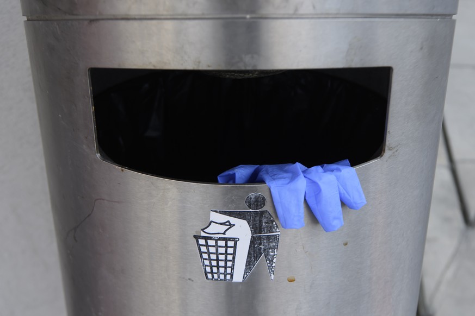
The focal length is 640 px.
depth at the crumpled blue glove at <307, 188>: 58.2 centimeters
